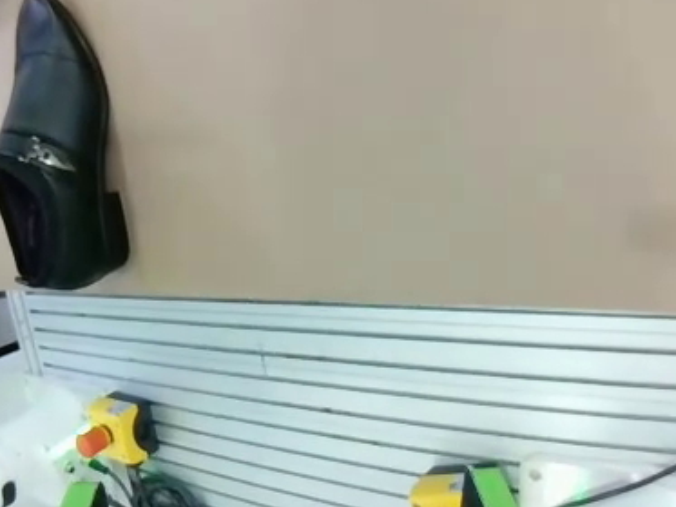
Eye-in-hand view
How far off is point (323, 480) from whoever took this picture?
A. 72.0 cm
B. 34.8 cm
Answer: A
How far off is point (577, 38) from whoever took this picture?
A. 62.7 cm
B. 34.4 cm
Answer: B
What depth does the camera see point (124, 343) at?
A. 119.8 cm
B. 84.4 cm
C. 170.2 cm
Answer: B
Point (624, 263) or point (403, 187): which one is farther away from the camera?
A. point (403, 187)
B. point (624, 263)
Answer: A
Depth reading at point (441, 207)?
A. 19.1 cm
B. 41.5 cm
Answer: B
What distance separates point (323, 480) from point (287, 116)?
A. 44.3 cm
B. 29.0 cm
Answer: A
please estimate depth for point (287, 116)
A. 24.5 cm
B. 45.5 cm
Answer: B
